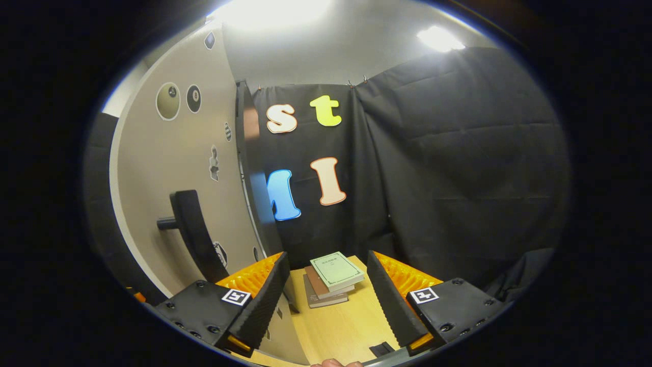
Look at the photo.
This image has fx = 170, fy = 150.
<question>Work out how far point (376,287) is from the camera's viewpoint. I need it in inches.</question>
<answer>4.1 in.</answer>
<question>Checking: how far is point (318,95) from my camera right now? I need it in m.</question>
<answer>1.003 m.</answer>
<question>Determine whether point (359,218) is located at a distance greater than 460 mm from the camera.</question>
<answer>Yes.</answer>
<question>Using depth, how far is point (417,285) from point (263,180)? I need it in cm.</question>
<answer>60.7 cm.</answer>
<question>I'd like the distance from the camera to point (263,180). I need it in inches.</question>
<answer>23.3 in.</answer>
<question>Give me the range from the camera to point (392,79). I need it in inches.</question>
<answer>30.1 in.</answer>
